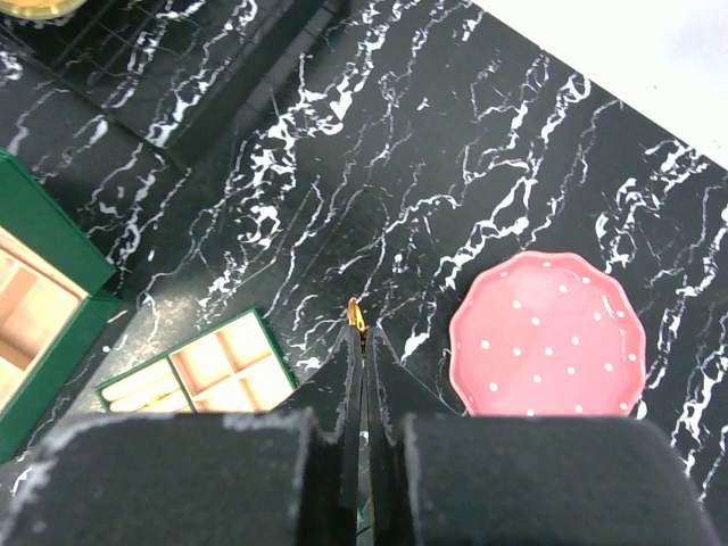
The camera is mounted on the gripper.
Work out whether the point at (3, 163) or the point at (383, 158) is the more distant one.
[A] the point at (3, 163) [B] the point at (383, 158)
B
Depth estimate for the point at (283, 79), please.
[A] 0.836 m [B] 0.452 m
B
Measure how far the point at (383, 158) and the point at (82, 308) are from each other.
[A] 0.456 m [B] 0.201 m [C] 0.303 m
C
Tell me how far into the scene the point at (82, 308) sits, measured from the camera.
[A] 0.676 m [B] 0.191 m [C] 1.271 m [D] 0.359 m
D
